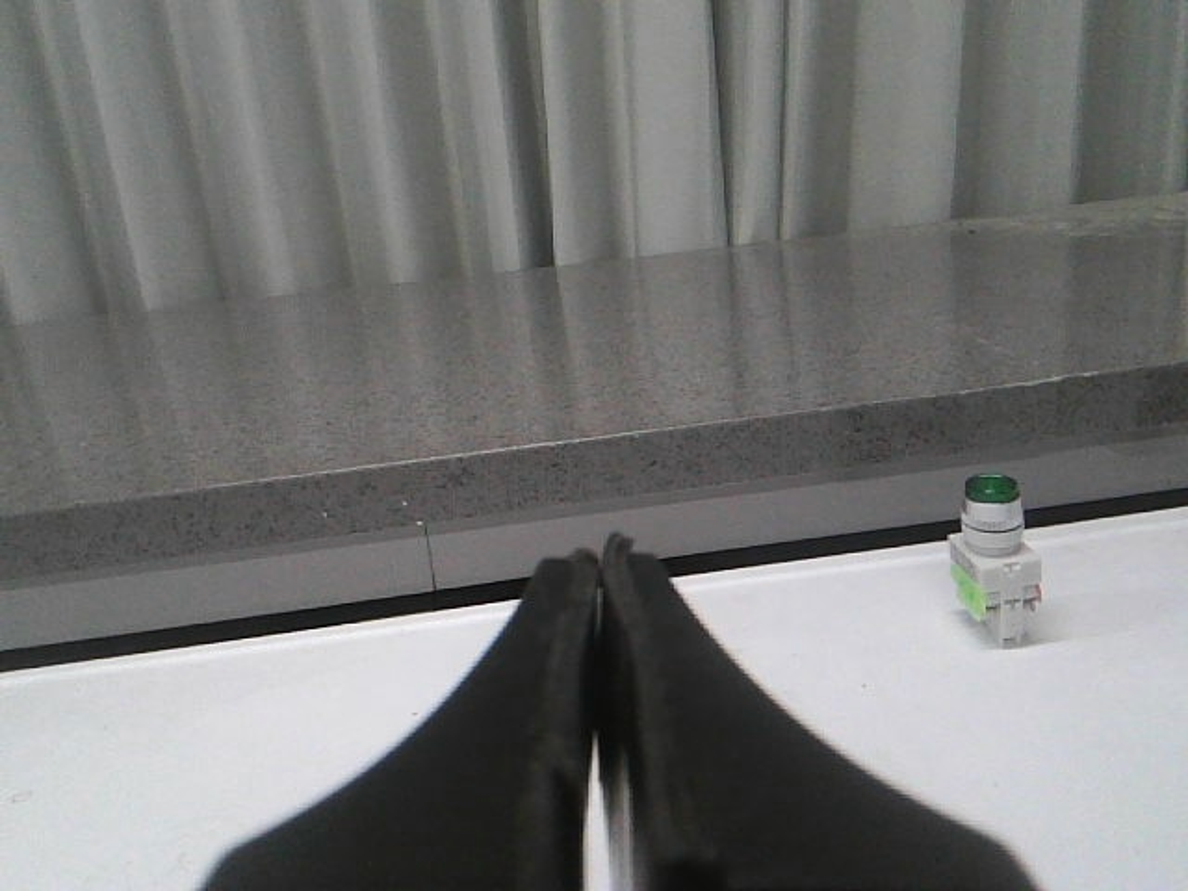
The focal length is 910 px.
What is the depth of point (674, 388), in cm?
59.1
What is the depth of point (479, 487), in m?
0.523
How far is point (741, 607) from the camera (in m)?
0.513
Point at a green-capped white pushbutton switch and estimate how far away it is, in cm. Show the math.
Location: (992, 583)
Edge pixels: (970, 478), (1019, 645)
Span in pixels = sqrt((1019 - 970)**2 + (645 - 478)**2) = 174 px
Real span ~ 8.6 cm
Distance = focal length * real span / span in pixels = 910 * 8.6 / 174 = 45.0 cm
